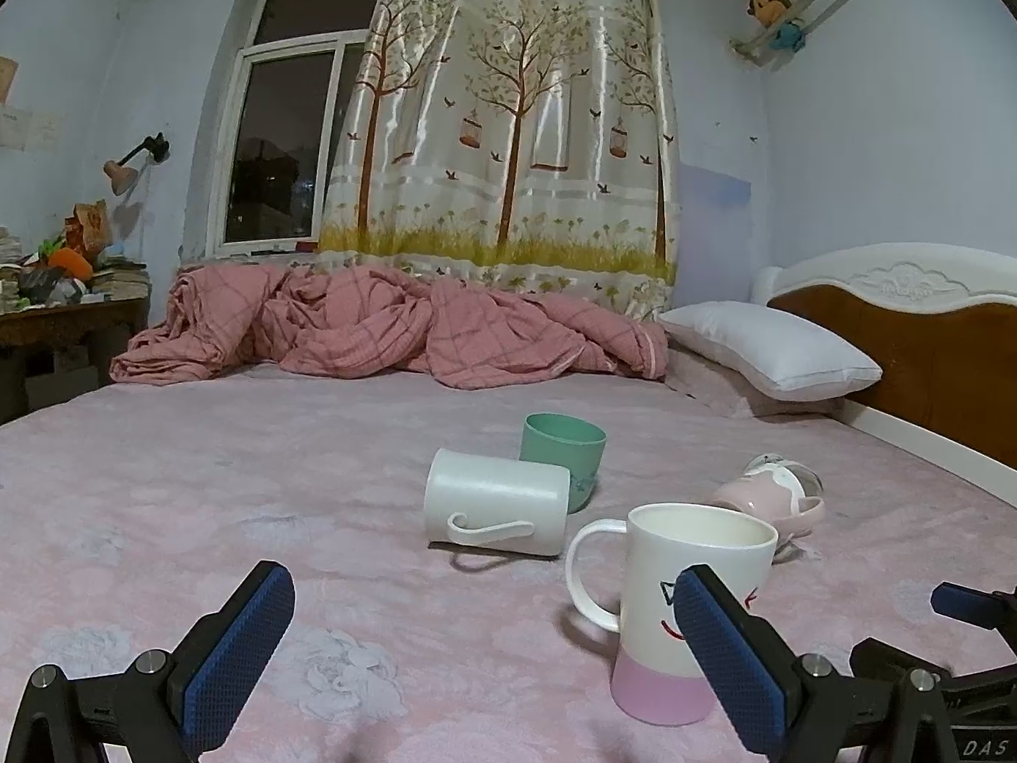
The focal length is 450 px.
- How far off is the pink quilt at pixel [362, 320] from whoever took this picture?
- The depth of the pink quilt at pixel [362, 320] is 110.1 centimetres.
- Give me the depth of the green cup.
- The green cup is at a depth of 43.8 centimetres.
